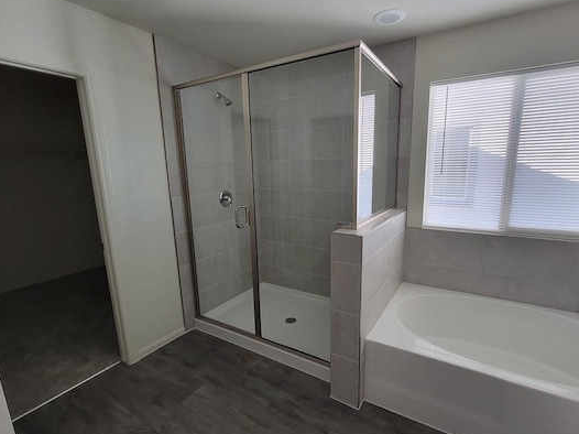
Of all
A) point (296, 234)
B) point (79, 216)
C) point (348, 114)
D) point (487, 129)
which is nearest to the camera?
point (487, 129)

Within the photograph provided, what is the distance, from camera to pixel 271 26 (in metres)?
2.09

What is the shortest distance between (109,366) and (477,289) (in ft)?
9.64

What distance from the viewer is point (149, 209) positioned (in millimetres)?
2322

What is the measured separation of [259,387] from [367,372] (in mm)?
758

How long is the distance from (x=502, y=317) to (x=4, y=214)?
549 cm

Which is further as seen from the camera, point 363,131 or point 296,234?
point 296,234

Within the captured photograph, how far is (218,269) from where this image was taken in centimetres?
297

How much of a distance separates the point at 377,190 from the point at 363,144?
17.8 inches

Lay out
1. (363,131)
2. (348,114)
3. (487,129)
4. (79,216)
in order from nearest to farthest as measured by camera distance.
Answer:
1. (363,131)
2. (487,129)
3. (348,114)
4. (79,216)

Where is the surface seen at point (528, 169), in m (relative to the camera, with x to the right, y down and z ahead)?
(1.70, -0.34, 1.92)

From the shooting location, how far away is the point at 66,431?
173cm

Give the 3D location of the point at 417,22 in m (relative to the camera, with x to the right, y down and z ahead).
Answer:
(0.90, -1.34, 1.94)

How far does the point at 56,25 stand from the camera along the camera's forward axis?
1785 millimetres

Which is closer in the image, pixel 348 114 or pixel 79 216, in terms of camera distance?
pixel 348 114

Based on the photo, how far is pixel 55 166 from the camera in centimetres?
421

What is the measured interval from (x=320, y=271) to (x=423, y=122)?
168 centimetres

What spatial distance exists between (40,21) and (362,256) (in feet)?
7.41

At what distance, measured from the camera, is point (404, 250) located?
247 cm

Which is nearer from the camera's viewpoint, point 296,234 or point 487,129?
point 487,129

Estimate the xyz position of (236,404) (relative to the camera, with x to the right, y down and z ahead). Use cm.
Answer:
(-34, 122, 185)

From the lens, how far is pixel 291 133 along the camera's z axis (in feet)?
9.45

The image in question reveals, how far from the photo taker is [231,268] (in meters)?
3.05
